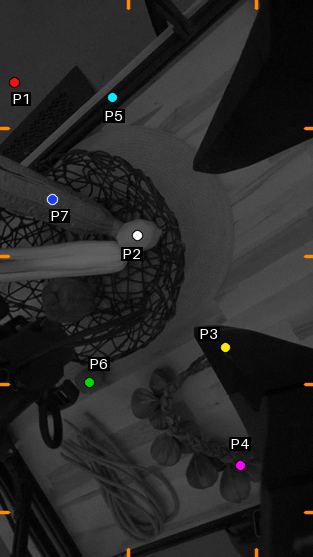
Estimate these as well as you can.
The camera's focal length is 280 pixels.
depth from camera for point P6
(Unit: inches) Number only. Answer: 20.2
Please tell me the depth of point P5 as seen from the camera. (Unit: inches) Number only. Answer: 18.5
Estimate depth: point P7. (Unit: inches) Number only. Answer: 16.0
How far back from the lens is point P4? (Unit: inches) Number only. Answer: 17.8
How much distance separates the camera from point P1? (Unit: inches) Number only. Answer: 54.5
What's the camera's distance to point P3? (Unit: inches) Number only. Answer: 3.2
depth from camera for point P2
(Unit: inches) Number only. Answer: 17.0
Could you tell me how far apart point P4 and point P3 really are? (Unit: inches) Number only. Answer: 19.0
